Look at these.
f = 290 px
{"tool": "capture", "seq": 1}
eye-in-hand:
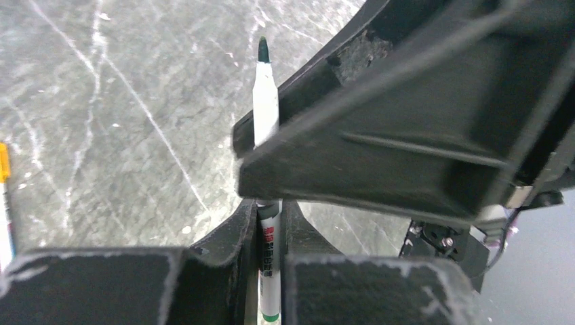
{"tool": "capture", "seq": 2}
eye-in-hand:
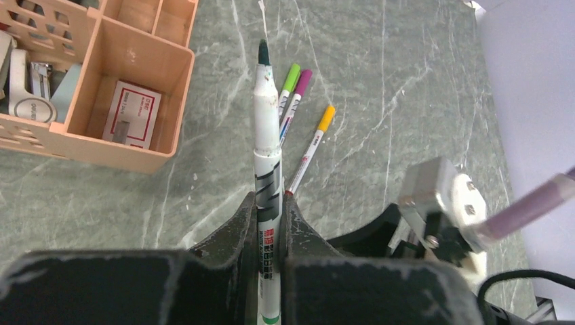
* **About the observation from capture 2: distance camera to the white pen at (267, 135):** 93 millimetres.
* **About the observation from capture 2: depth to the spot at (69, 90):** 224 millimetres.
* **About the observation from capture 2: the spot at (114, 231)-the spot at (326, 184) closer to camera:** The spot at (114, 231).
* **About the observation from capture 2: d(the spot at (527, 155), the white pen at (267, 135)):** 815 millimetres.
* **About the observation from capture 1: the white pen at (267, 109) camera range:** 89 millimetres.
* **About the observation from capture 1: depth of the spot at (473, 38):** 69 millimetres.
